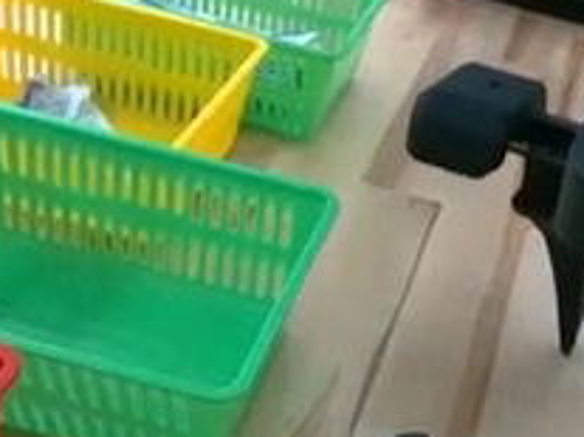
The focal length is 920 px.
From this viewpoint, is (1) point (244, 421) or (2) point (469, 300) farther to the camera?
(2) point (469, 300)

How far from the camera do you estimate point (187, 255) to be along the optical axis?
46.0cm

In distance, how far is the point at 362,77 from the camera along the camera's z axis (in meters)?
0.698

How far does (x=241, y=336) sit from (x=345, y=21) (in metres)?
0.297

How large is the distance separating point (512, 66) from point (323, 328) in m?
0.353

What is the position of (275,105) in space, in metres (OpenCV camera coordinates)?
(-0.008, -0.070, 0.596)

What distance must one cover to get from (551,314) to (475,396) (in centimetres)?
8.6

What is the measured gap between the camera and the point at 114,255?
47.5 centimetres

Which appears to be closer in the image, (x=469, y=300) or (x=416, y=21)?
(x=469, y=300)

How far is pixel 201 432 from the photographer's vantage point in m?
0.354

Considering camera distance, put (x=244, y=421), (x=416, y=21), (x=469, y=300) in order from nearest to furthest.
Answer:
(x=244, y=421) → (x=469, y=300) → (x=416, y=21)

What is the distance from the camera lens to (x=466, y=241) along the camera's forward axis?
54.8 cm

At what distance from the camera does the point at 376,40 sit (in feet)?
2.474

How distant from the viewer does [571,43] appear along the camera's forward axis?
2.542ft

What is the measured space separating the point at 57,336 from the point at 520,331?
9.12 inches

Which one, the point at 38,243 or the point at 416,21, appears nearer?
the point at 38,243

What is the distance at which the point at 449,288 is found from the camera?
1.669 ft

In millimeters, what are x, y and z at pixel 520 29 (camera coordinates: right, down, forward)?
(198, -164, 788)

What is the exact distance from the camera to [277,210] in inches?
17.03

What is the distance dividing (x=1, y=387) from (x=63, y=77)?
1.030ft

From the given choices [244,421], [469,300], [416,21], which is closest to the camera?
[244,421]

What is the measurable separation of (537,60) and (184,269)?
40.6 cm

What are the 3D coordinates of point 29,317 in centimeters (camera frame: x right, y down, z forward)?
(-11.8, 4.7, 44.8)
